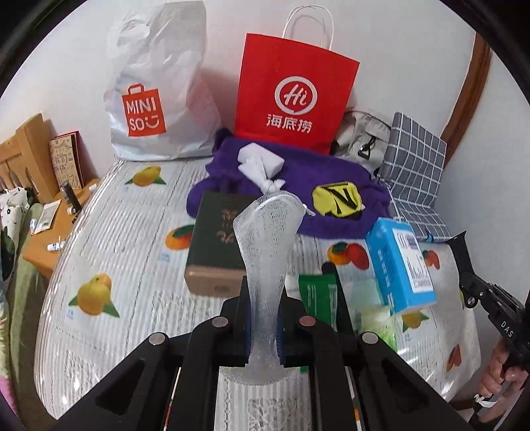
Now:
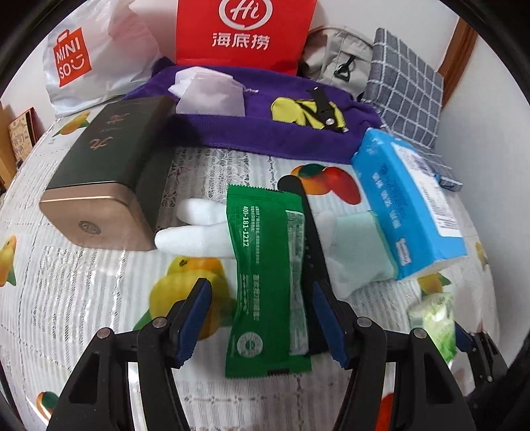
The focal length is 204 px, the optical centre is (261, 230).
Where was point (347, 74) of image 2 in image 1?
[368, 152]
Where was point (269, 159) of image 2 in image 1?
[314, 240]
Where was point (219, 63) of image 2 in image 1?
[271, 140]
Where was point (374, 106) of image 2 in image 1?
[386, 182]
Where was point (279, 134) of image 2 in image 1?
[323, 225]
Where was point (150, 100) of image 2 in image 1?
[247, 200]
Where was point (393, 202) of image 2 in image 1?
[388, 271]
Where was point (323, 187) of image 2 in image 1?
[346, 259]
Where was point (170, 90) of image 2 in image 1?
[240, 169]
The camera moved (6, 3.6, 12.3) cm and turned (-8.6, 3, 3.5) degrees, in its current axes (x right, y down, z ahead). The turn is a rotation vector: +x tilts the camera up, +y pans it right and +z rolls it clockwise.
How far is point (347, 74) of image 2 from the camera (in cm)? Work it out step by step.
In image 1: (368, 152)
Lens distortion: too large to triangulate
Depth ≈ 28.6 cm
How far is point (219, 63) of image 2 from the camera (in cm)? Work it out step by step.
In image 1: (271, 140)
Lens distortion: too large to triangulate
Depth ≈ 26.6 cm
